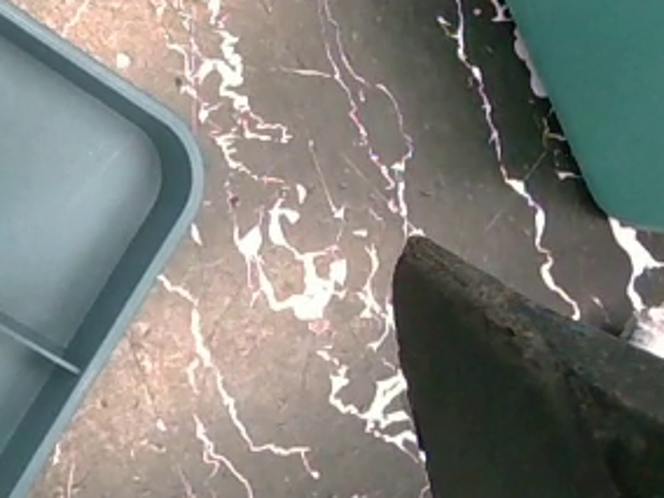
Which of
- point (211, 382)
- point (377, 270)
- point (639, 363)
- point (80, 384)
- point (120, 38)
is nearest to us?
point (639, 363)

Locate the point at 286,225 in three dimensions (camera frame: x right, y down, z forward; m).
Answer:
(-0.016, -0.008, 0.313)

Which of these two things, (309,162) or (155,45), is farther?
(309,162)

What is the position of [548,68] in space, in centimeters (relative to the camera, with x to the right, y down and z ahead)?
(7.6, -6.5, 34.1)

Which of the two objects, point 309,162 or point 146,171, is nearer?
point 146,171

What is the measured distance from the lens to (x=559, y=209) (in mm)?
361

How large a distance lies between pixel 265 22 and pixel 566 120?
11.9 centimetres

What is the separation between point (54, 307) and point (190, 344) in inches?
1.86

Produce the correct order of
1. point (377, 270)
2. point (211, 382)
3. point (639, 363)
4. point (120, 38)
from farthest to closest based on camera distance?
point (377, 270) > point (211, 382) > point (120, 38) > point (639, 363)

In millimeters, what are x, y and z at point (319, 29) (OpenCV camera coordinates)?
(-4, -74, 310)

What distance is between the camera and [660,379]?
9.7 cm

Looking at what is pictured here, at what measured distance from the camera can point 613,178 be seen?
346mm

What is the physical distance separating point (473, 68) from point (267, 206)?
0.305 feet

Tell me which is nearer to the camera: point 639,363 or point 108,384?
point 639,363

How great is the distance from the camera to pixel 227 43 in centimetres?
29.6

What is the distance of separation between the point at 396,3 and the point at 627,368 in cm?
24.4

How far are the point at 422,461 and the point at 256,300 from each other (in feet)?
0.287

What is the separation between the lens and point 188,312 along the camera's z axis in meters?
0.301

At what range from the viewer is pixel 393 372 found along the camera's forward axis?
0.337 meters

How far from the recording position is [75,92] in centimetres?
27.4

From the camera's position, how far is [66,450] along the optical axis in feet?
0.945

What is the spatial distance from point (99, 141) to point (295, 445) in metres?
0.124

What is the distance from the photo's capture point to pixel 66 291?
0.918 feet
